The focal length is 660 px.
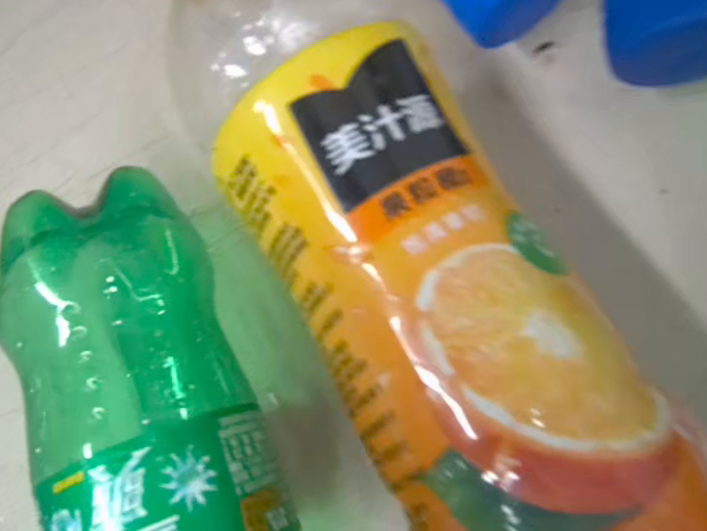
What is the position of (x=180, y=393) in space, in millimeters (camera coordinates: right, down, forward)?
(-41, 27, 148)

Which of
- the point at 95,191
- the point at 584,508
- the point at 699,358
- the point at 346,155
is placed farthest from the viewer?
the point at 95,191

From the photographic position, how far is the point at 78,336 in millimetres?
148

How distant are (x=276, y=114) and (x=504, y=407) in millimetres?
73

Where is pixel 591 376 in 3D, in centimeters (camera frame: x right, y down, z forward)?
(4.2, 1.9, 13.0)

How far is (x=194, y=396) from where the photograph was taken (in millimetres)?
150

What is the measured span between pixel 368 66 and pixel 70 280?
84 millimetres

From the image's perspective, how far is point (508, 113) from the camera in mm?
200

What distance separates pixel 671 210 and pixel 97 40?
196 millimetres

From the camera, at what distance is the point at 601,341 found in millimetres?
136

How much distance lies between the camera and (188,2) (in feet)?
0.53

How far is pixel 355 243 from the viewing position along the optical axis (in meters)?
0.14

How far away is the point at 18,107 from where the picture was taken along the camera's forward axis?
23.8 centimetres

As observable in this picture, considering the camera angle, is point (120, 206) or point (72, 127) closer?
point (120, 206)

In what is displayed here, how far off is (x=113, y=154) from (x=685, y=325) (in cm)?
18.1

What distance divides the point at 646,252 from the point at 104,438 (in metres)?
0.14

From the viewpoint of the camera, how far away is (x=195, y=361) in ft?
0.51

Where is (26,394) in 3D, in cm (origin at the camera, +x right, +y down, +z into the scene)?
(-8.1, 2.9, 15.2)

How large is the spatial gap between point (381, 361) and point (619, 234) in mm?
87

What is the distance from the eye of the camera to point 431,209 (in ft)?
0.46

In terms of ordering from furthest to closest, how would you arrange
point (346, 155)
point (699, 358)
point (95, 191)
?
point (95, 191) > point (699, 358) > point (346, 155)

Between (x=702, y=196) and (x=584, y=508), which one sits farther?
(x=702, y=196)

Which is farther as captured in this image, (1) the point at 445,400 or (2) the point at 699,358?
(2) the point at 699,358
